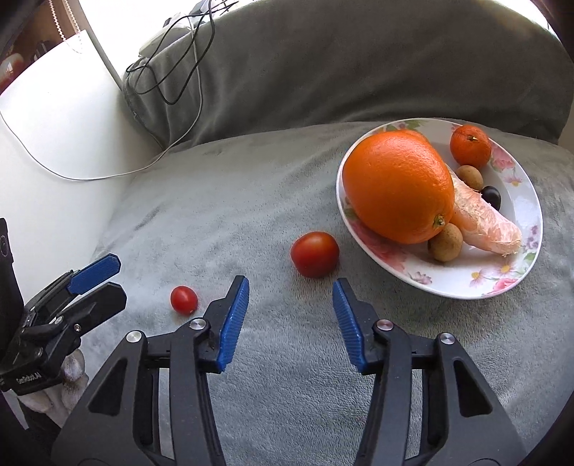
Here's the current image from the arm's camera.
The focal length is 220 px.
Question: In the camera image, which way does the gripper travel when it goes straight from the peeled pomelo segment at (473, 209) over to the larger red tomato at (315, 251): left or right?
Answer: left

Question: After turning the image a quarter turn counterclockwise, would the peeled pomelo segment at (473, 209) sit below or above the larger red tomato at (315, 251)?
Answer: above

